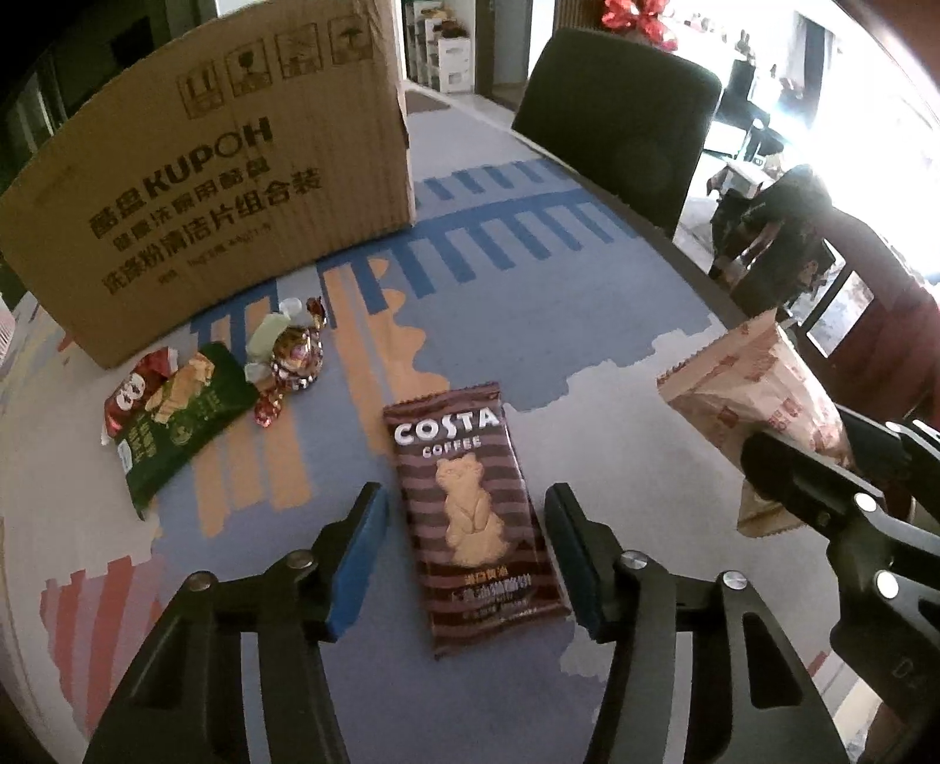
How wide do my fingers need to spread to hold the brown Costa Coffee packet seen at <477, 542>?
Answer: I'd estimate 4.1 cm.
